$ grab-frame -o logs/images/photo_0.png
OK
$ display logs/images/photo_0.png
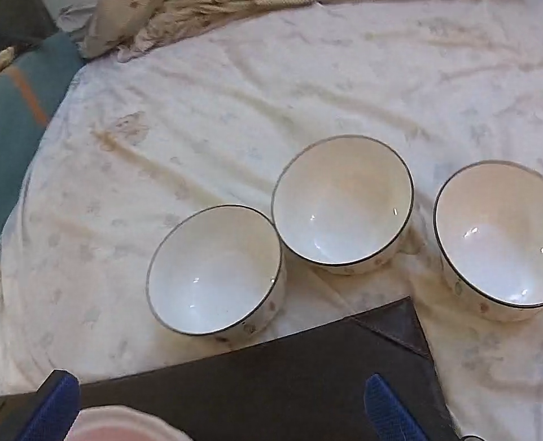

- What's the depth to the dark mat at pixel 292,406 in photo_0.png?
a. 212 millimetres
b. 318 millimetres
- a
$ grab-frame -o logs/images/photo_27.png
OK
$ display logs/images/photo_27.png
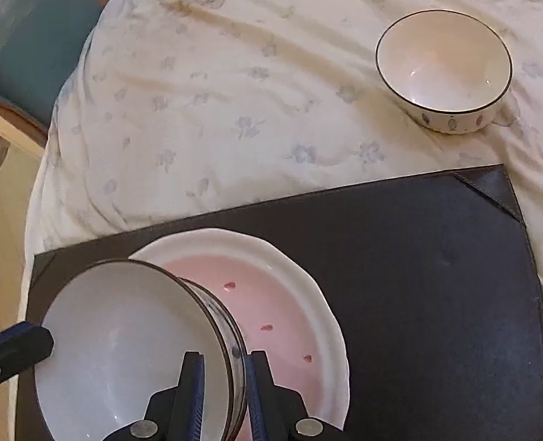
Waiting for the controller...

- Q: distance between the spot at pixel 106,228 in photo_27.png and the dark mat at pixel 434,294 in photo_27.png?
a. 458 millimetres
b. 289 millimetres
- b
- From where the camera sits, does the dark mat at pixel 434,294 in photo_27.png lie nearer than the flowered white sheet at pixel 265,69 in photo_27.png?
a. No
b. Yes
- b
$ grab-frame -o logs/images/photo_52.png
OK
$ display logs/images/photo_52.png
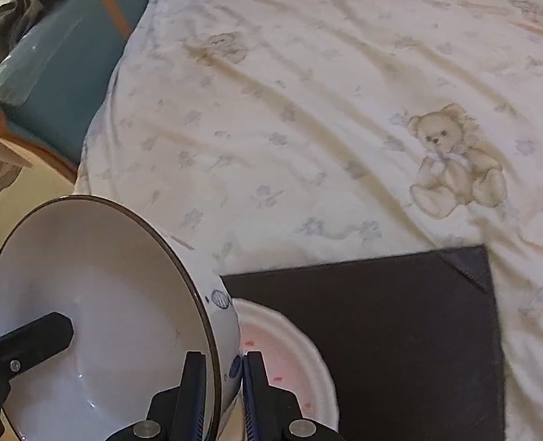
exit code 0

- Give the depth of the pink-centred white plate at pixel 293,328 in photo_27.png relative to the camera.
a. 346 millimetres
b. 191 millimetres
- b
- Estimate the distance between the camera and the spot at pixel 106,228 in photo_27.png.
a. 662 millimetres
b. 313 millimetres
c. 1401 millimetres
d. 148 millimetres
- b
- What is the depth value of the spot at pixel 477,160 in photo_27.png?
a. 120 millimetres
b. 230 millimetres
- b
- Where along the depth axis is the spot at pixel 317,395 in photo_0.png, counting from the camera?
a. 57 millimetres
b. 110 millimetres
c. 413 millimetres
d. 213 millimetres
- d
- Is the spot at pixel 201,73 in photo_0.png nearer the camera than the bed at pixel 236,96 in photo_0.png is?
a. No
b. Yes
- a
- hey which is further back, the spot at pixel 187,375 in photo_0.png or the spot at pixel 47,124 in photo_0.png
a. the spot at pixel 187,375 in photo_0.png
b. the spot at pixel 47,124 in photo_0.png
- b
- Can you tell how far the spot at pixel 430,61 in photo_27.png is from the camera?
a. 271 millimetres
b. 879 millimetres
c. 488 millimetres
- a
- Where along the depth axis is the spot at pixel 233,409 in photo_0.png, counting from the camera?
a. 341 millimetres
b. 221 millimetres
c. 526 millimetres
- b
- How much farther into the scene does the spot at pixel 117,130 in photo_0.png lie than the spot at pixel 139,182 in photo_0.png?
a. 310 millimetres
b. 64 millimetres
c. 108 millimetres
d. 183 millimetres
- c
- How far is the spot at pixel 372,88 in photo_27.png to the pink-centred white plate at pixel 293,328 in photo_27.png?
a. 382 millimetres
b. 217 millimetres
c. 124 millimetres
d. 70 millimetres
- b
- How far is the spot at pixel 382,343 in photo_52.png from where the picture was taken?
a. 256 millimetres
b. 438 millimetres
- a
